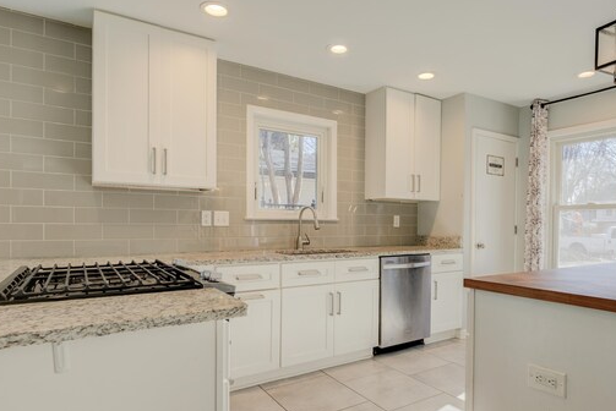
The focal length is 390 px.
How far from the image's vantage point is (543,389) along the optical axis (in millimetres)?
1303

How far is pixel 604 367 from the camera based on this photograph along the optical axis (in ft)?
3.79

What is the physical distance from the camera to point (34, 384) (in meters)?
0.92

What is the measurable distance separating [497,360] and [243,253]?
202 centimetres

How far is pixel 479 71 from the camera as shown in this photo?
3.38m

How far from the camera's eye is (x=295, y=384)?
2.77m

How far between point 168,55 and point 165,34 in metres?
0.14

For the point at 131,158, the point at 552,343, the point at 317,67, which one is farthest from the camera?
the point at 317,67

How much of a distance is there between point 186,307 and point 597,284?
1501 mm

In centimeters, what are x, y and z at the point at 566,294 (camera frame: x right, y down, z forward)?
(89, 30, 125)

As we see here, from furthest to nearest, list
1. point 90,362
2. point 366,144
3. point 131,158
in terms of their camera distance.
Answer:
1. point 366,144
2. point 131,158
3. point 90,362

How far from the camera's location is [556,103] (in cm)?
402

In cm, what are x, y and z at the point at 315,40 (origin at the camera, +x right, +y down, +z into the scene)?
(6, -120, 293)

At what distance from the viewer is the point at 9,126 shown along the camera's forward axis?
260 cm

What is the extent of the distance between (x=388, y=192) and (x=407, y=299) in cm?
105

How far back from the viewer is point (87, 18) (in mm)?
2702

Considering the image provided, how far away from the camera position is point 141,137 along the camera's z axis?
269 centimetres

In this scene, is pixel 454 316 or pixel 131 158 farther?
pixel 454 316

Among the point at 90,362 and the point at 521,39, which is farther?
the point at 521,39

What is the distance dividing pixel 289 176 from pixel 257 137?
461 millimetres

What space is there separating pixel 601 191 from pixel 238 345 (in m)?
3.72

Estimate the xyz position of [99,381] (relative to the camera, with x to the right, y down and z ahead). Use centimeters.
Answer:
(-51, 44, 98)
